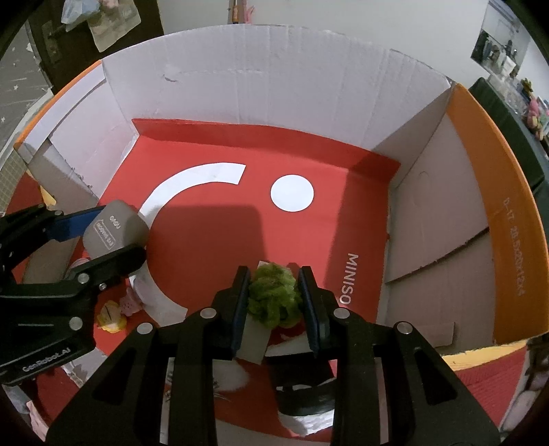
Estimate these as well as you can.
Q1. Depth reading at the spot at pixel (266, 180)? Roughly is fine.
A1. 0.17 m

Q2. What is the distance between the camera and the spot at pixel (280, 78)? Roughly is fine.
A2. 0.12 m

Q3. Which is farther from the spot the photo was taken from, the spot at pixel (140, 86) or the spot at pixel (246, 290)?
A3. the spot at pixel (140, 86)

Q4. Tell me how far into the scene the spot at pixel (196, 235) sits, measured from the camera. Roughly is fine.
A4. 0.15 m

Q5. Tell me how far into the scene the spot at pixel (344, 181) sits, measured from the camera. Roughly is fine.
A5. 0.17 m

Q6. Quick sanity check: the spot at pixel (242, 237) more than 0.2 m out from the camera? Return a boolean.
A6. false

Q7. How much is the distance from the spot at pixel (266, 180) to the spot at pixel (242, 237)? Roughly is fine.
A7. 0.05 m

